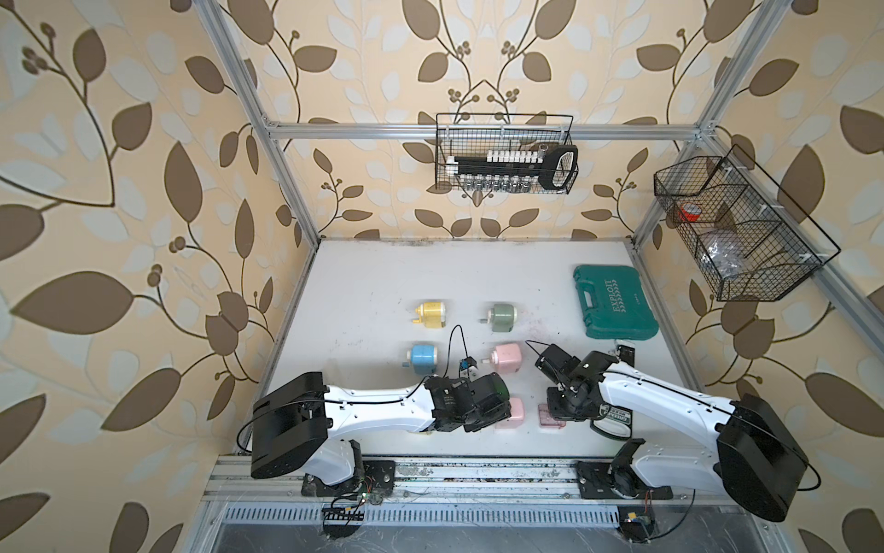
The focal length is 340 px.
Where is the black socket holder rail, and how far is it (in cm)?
(555, 164), 84.4 cm
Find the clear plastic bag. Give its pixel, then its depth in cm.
(716, 255), 71.4 cm
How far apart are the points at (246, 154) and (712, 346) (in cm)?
133.1
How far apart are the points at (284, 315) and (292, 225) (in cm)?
29.7
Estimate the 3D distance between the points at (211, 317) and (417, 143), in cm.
67.6
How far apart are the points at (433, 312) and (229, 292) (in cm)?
50.8
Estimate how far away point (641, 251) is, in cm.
126.6
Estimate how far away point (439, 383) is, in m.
0.594
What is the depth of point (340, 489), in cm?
64.7
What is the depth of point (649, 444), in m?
0.643
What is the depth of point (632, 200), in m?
1.120
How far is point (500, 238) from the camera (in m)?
1.264
